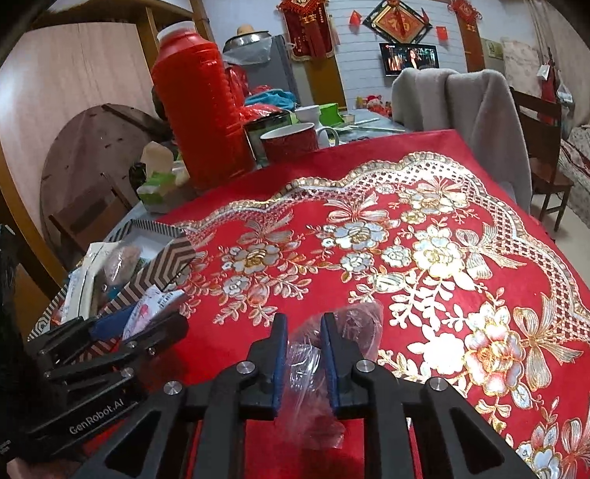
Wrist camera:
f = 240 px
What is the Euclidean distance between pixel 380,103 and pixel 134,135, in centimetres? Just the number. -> 251.5
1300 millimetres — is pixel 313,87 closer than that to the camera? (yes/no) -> No
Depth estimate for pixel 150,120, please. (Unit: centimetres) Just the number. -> 131.0
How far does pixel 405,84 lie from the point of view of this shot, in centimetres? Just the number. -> 52.3
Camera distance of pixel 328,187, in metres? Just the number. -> 0.321
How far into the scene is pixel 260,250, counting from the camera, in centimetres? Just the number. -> 25.6
